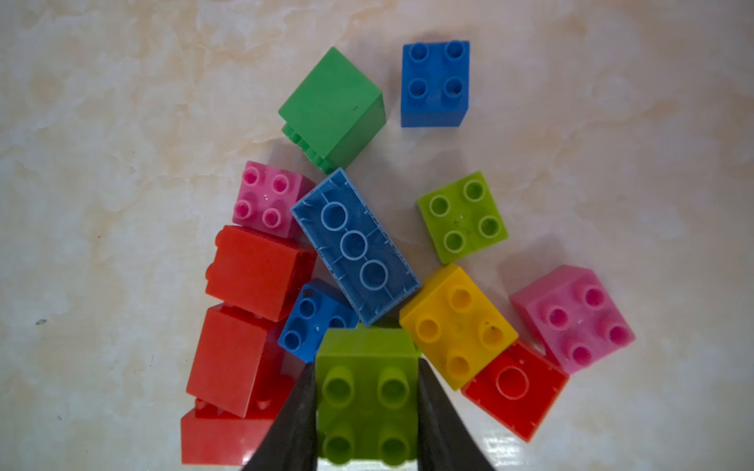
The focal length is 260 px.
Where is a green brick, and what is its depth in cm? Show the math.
Position in the image: (334, 106)
Opposite edges: (301, 149), (366, 76)
Span in pixels = √((366 − 301)² + (149 − 76)²) = 98 px
Actual span ≈ 4.5 cm
Depth = focal length × actual span ÷ span in pixels = 260 × 4.5 ÷ 98 = 11.9 cm
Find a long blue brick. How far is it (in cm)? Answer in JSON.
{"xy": [354, 244], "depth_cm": 12.9}
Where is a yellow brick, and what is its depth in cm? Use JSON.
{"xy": [458, 326], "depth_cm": 10.2}
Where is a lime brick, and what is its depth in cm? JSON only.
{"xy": [367, 391], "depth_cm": 8.1}
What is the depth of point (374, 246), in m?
0.128
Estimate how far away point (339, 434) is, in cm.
7.7
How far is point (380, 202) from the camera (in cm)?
14.6
